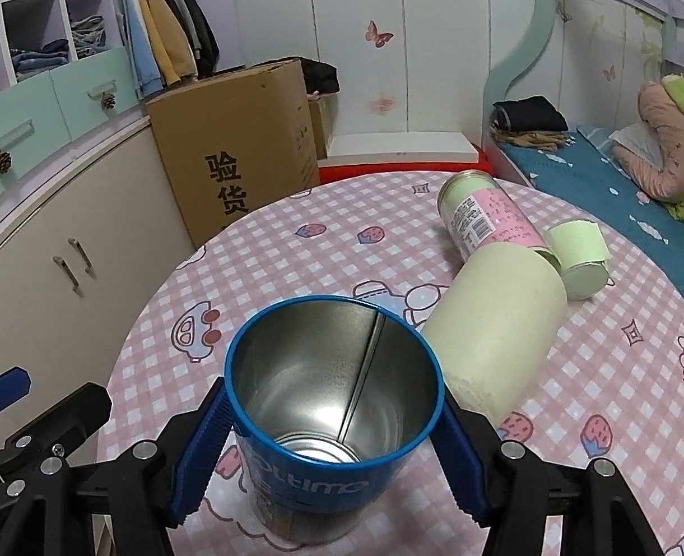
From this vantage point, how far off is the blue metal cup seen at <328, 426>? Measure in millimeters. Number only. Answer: 141
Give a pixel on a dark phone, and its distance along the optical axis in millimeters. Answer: Not in frame.
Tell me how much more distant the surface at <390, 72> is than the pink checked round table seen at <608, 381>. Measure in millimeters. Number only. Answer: 1213
